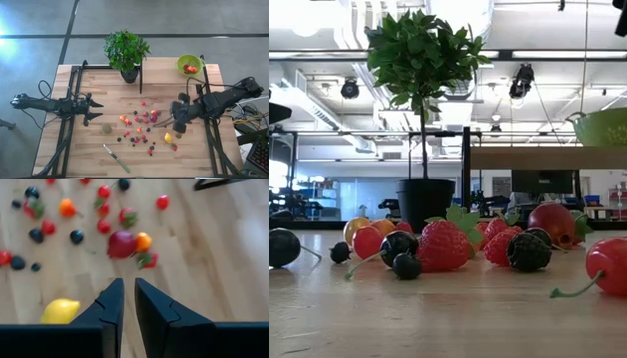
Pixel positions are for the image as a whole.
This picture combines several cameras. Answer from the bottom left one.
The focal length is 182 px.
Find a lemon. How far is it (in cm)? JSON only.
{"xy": [59, 310], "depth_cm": 27.4}
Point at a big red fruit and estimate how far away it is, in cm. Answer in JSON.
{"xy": [121, 245], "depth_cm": 29.6}
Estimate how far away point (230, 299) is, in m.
0.331
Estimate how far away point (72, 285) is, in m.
0.317
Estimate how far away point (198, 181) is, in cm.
35.2
